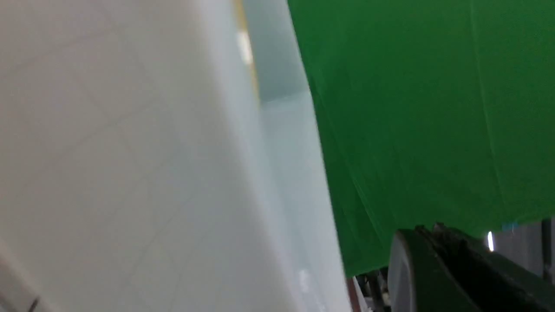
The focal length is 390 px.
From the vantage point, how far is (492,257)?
98 mm

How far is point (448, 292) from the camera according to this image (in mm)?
86

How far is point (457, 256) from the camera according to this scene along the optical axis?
100 millimetres

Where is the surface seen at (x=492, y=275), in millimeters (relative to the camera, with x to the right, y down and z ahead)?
(49, 27, 91)

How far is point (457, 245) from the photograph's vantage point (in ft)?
0.34

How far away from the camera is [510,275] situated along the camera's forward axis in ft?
0.30

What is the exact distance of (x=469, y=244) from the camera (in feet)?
0.34

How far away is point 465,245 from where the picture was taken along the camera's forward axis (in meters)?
0.10

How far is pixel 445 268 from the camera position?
0.09 meters

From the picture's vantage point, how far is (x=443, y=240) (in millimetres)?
106
